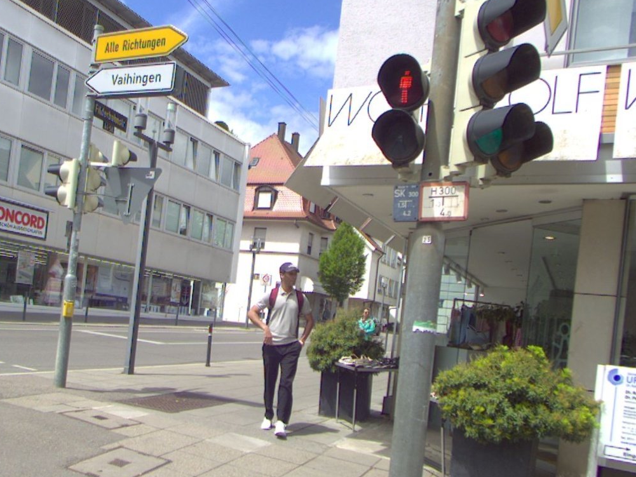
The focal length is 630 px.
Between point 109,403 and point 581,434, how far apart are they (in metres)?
4.88

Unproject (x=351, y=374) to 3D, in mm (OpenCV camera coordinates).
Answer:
(397, 1660, 8019)

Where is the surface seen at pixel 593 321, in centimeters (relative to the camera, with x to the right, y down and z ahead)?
(232, 71, 584)

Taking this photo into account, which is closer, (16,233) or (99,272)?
(16,233)

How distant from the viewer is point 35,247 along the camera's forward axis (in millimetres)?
24145

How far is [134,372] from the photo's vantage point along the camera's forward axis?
1032cm

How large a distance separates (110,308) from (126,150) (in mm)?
22496

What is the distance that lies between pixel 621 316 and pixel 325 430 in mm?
3201

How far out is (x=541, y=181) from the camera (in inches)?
217

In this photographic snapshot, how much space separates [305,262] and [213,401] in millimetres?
38652

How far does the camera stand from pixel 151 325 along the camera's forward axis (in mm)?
25848

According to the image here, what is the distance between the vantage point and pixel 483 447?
5264 millimetres

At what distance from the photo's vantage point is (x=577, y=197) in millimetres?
5928

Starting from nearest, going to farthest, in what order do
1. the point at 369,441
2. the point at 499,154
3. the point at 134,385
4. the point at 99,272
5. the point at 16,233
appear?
1. the point at 499,154
2. the point at 369,441
3. the point at 134,385
4. the point at 16,233
5. the point at 99,272

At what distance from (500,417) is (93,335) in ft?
49.3

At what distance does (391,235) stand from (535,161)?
6103 mm

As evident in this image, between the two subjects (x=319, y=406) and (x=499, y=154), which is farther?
(x=319, y=406)

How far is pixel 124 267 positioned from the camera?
1172 inches

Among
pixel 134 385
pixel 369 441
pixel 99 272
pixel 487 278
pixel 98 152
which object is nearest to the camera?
pixel 369 441

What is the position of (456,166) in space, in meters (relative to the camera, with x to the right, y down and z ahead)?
(0.70, -0.35, 3.53)

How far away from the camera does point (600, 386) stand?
217 inches

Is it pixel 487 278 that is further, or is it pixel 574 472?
pixel 487 278

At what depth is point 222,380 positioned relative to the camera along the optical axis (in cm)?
1076
